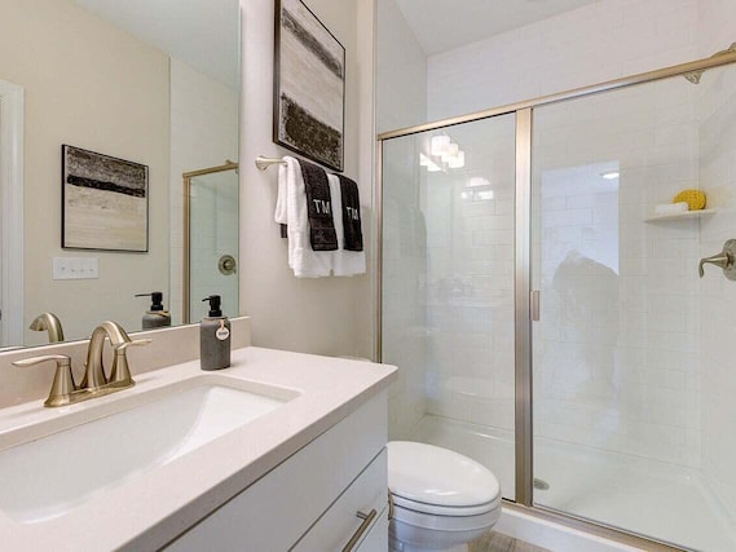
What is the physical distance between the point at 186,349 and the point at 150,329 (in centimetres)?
10

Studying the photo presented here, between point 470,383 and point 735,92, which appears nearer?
point 735,92

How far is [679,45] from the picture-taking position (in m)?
1.98

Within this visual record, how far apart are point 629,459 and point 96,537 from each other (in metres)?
2.38

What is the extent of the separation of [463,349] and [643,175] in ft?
4.44

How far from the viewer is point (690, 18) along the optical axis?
1.95 meters

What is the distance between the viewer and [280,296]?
51.8 inches

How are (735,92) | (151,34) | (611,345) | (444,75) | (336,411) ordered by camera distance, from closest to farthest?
(336,411), (151,34), (735,92), (611,345), (444,75)

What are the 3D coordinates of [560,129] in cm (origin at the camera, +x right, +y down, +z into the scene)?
(106, -80, 203)

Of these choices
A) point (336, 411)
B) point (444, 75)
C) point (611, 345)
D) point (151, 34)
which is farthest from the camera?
point (444, 75)

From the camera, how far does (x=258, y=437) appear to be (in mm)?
506

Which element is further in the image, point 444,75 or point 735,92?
point 444,75

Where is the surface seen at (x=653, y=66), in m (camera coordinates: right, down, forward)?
(1.55, -1.14, 2.03)

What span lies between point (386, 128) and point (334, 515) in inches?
71.9

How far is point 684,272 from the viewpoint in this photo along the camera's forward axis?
188 centimetres

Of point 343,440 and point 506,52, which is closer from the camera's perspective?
point 343,440

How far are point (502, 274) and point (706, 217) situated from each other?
0.93 meters

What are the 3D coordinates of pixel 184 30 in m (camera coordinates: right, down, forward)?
(-0.52, -0.69, 1.01)

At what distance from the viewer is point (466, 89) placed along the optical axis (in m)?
2.48

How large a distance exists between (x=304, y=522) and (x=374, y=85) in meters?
1.89

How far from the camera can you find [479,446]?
2.08 m

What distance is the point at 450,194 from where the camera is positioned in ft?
7.63

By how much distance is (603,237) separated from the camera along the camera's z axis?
2036 millimetres
